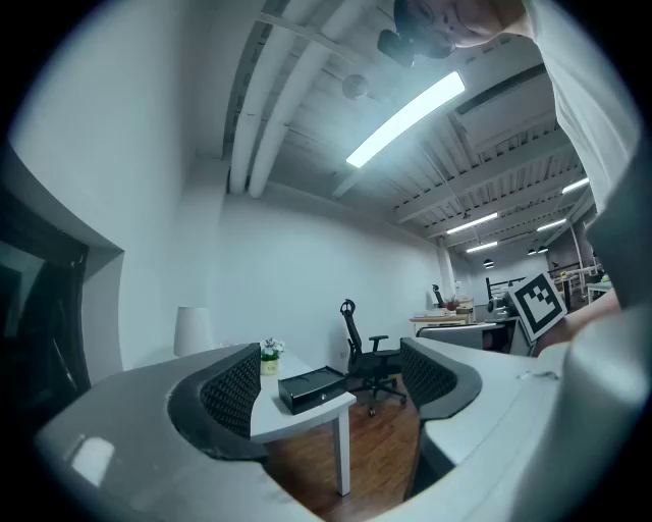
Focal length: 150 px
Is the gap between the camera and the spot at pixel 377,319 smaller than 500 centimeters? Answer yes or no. Yes.
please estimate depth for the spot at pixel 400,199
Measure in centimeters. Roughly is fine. 270 centimeters.
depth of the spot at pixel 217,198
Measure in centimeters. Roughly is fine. 124 centimeters.
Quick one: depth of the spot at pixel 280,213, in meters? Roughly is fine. 1.80 meters.
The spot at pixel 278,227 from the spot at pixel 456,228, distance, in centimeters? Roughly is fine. 393 centimeters.
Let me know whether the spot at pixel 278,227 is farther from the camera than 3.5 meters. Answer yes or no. No.
